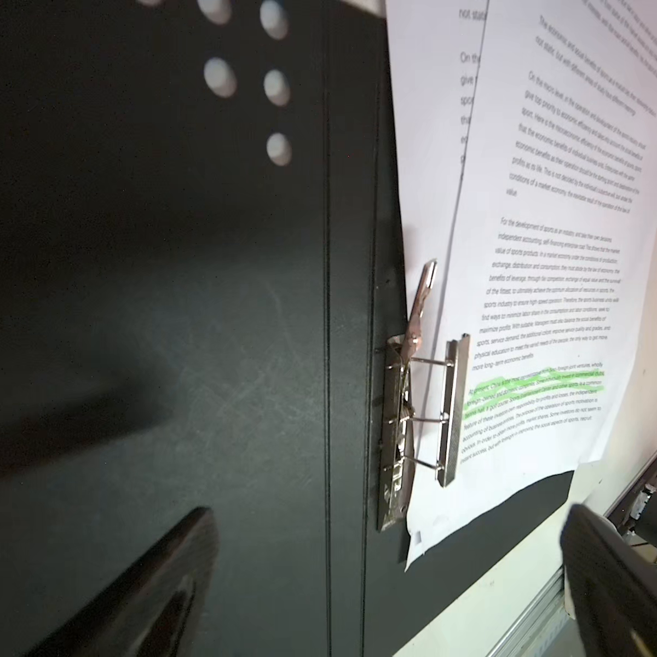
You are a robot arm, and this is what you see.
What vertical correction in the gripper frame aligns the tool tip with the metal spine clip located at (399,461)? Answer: It's 4.7 centimeters down in the gripper's frame.
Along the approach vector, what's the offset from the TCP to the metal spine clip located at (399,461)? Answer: Looks like 6.9 centimeters.
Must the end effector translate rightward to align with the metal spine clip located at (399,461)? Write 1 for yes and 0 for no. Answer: 1
